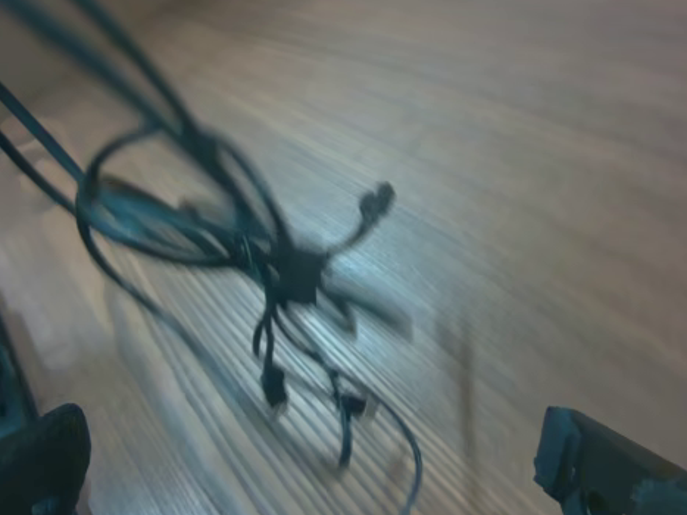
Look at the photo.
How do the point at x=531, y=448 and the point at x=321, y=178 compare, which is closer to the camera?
It looks like the point at x=531, y=448 is nearer.
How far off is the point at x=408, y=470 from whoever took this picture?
Roughly 0.30 metres.
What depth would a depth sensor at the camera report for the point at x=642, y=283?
It's roughly 0.33 metres from the lens.
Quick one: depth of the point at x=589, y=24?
0.50 metres.
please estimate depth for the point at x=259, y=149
That's 0.53 metres.
